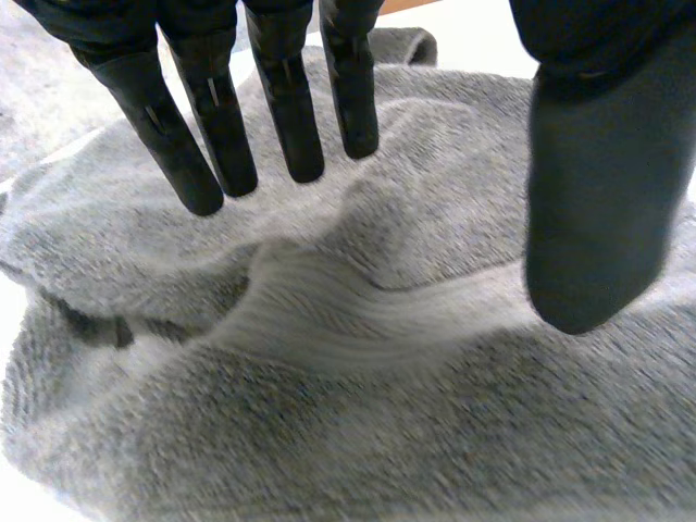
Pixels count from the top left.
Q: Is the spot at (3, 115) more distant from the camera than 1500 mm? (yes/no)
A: No
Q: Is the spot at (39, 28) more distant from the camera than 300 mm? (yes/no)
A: Yes
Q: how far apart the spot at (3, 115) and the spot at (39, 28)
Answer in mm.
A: 148
